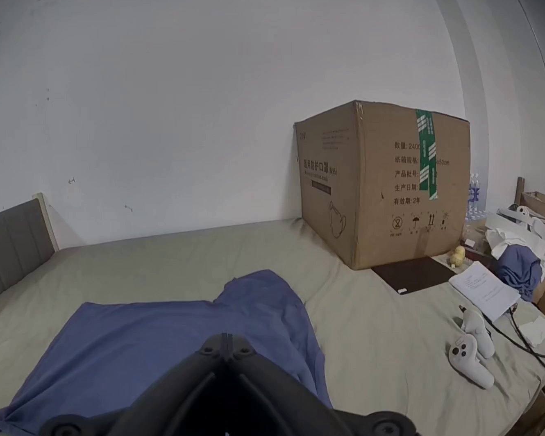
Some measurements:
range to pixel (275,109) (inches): 44
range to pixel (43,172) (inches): 35
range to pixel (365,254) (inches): 27
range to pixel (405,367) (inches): 13
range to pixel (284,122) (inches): 45
